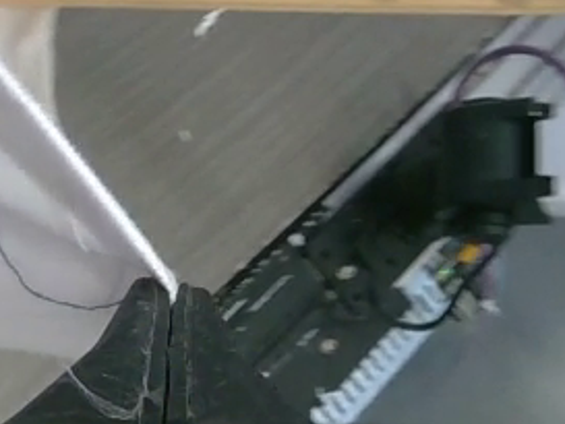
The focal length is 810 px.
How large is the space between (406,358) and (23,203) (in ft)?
1.60

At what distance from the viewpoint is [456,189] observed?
52.8 cm

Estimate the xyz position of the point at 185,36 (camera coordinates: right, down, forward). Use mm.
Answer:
(-71, -127, 583)

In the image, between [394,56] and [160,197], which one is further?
[394,56]

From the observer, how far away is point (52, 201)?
16.6 centimetres

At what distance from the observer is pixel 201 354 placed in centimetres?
10.4

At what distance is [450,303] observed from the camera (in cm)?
64.7

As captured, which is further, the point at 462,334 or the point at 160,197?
the point at 462,334

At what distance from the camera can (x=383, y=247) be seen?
0.62 metres

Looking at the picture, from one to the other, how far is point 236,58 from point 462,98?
201 millimetres

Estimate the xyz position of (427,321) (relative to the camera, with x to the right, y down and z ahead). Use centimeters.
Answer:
(10.8, 8.3, 63.5)

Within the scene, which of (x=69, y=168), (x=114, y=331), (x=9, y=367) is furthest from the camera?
(x=9, y=367)

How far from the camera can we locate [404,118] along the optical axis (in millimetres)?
662

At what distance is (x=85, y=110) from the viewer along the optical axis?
539mm

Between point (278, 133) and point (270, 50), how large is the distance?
6.4cm

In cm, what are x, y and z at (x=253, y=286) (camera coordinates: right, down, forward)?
(-2.1, 5.2, 57.5)

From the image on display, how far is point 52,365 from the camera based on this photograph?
501mm

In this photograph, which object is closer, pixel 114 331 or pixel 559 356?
pixel 114 331

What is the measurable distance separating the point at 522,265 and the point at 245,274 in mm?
249

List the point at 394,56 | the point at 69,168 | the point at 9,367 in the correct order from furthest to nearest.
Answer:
the point at 394,56 → the point at 9,367 → the point at 69,168

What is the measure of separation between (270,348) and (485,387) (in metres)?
0.19

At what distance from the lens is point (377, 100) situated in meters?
0.65

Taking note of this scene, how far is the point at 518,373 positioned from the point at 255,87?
0.31 metres
